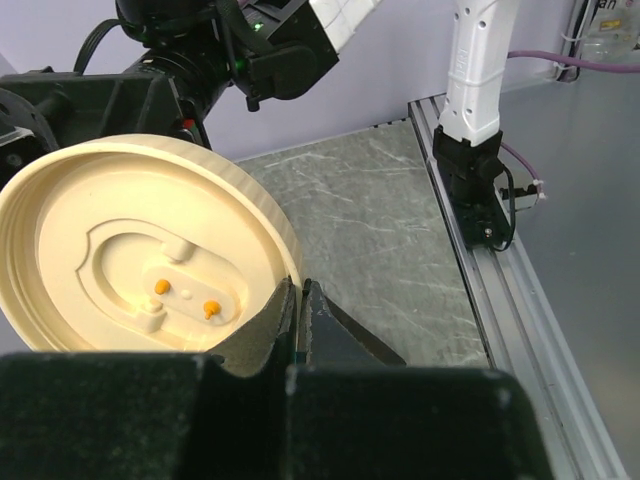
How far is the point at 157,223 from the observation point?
0.459ft

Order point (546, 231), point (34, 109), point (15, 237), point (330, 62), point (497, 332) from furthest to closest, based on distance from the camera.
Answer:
point (546, 231)
point (497, 332)
point (330, 62)
point (34, 109)
point (15, 237)

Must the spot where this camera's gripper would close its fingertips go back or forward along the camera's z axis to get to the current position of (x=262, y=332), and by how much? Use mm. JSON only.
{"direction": "back", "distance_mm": 56}

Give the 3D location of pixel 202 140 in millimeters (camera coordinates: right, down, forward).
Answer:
(-70, -61, 234)

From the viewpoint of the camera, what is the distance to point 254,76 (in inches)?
11.10

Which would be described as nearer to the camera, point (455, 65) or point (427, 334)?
point (455, 65)

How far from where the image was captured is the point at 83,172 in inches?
5.33

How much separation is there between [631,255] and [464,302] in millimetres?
228

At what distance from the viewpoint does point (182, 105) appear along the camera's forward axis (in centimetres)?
22.2

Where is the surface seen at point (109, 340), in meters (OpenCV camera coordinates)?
(-0.089, 0.041, 0.164)

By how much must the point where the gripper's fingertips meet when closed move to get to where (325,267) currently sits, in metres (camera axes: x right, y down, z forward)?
(0.017, 0.023, 0.484)

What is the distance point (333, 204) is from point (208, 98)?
1.481 feet

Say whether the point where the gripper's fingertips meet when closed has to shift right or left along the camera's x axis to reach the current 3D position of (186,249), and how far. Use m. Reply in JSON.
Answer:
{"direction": "left", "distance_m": 0.043}

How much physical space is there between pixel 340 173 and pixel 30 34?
23.60 inches

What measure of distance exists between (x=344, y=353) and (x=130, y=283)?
0.370 feet

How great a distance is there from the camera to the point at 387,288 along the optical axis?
1.913ft

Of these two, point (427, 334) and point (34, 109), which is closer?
point (34, 109)

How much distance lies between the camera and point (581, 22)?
0.680 m

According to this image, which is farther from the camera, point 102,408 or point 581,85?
point 581,85

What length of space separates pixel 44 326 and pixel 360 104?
0.767 m

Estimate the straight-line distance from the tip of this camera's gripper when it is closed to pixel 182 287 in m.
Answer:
0.048

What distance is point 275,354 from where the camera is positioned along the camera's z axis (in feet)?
0.264

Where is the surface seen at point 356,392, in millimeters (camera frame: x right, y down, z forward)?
(3, 12, 32)

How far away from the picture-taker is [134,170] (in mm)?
134

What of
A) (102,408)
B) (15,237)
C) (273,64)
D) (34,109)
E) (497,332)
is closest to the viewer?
(102,408)

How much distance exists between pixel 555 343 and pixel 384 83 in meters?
0.566

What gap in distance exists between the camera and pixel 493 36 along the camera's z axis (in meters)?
0.407
